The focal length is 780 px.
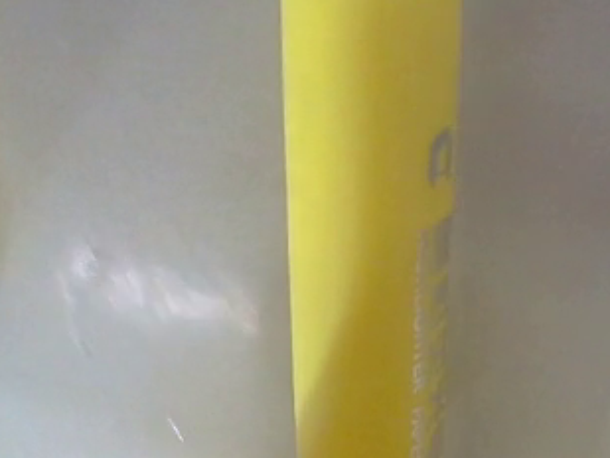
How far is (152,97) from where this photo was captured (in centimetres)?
8.3

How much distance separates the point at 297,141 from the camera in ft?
0.225

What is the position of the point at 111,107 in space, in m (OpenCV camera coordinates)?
(-0.020, -0.013, 0.085)

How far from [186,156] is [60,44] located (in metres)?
0.017

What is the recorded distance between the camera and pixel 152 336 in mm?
94

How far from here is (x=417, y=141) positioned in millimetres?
66

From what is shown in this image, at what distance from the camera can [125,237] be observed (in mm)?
90

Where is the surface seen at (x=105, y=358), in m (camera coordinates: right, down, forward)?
(-0.024, 0.016, 0.097)

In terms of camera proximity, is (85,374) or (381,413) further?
(85,374)

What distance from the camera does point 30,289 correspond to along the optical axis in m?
0.095

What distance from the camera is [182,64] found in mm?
82

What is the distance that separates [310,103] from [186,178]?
0.024 meters

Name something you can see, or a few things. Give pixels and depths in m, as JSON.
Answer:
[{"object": "yellow highlighter", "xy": [362, 241], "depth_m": 0.068}]

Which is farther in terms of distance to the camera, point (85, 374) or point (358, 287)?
point (85, 374)

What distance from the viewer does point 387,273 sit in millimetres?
69

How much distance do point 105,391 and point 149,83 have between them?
4.0 cm

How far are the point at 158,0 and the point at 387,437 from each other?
0.160 feet

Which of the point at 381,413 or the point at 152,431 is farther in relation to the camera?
the point at 152,431
